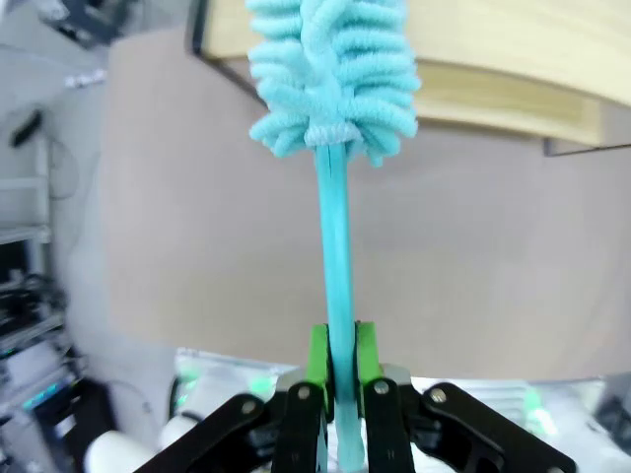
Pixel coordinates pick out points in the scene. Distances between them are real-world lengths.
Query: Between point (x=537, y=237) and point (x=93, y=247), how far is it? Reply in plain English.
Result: 184.2cm
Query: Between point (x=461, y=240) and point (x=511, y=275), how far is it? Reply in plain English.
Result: 10.6cm
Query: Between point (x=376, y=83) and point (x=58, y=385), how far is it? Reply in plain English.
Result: 232.0cm
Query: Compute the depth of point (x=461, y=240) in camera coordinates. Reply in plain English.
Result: I'd say 52.7cm.
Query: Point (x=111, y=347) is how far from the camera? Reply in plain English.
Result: 164.0cm.
